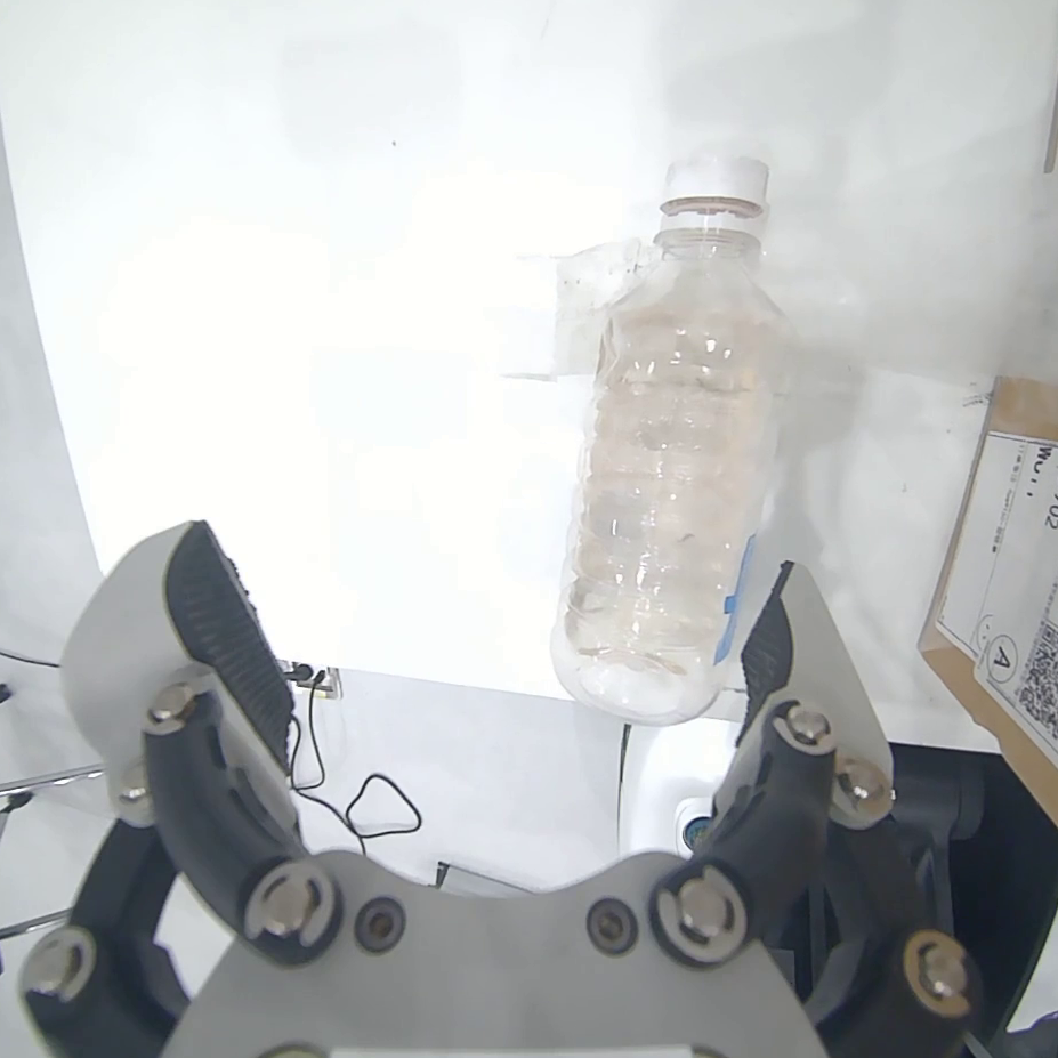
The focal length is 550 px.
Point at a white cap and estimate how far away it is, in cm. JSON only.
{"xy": [717, 182], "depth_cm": 14.6}
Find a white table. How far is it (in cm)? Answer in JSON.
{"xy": [304, 274], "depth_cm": 23.1}
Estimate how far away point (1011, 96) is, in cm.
15.4
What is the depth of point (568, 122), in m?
0.189
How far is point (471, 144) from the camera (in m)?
0.198
